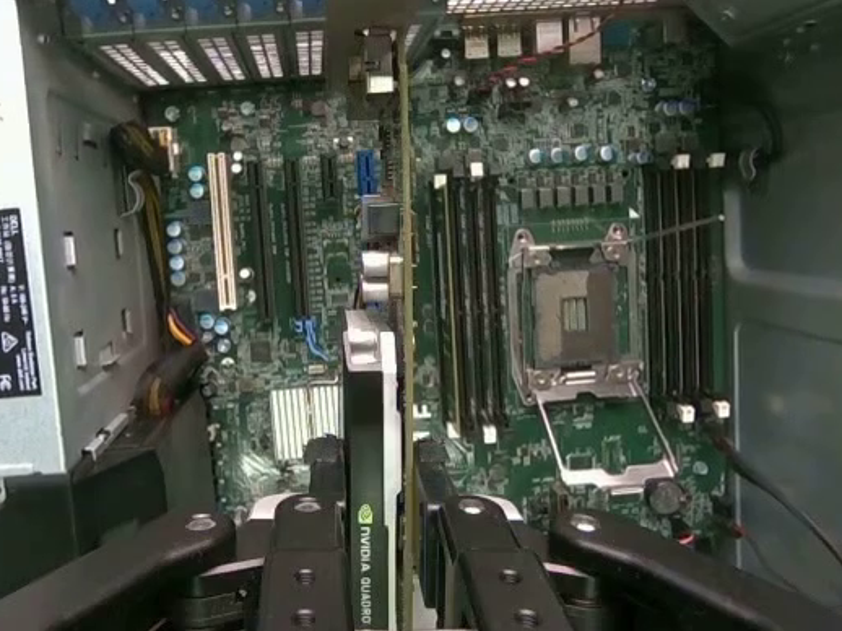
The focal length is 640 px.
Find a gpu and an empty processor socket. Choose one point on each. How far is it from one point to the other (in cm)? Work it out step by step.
Gpu: at (373, 402), depth ≈ 13.0 cm
Empty processor socket: at (572, 311), depth ≈ 37.3 cm
Offset in the image plane ≈ 12.9 cm
Depth offset = 37.3 - 13.0 = 24.3 cm
Total distance = sqrt(offset in the image plane^2 + depth offset^2) = sqrt(12.9^2 + 24.3^2) = 27.5 cm
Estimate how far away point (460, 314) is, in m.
0.368
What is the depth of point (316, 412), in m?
0.369
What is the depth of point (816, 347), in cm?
31.2
